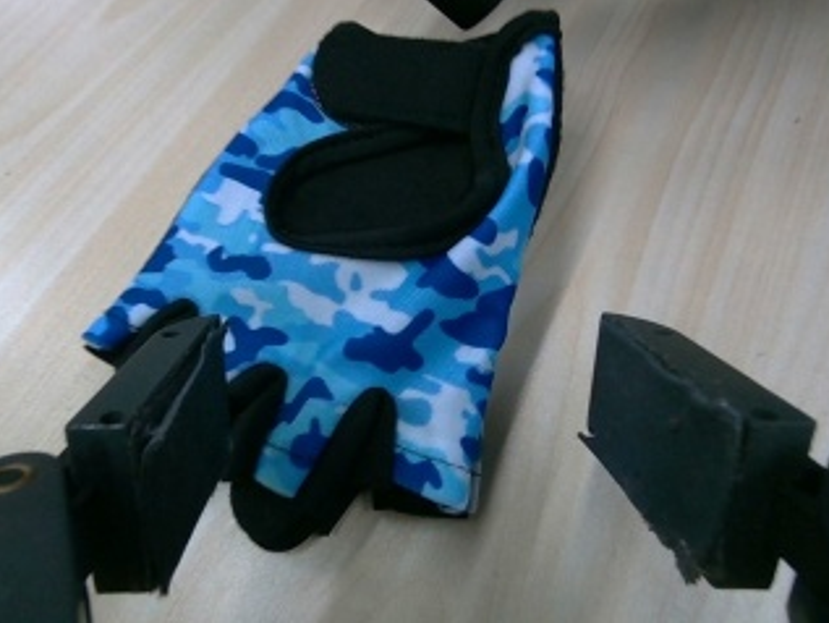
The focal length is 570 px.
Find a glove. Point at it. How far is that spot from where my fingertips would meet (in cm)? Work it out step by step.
Where the fingertips would meet: at (414, 346), depth ≈ 11.4 cm
Glove: at (343, 239), depth ≈ 11.8 cm
Ahead = object depth - fingertip depth = 11.8 - 11.4 = 0.4 cm
Right of the fingertips ≈ -1.4 cm
Down from the fingertips ≈ -2.2 cm
Straight-line distance = √(ahead² + right² + down²) = √(0.4² + (-1.4)² + (-2.2)²) = 2.6 cm
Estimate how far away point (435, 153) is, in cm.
13.0
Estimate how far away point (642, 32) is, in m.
0.17
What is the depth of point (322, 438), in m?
0.11
